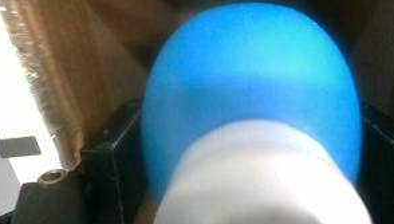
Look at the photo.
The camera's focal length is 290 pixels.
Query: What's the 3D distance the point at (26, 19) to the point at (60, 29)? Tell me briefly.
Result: I'd say 0.4 inches.
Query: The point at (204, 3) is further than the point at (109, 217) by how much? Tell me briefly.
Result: That's about 5.3 inches.
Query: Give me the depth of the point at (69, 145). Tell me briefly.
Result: Depth: 2.7 inches.
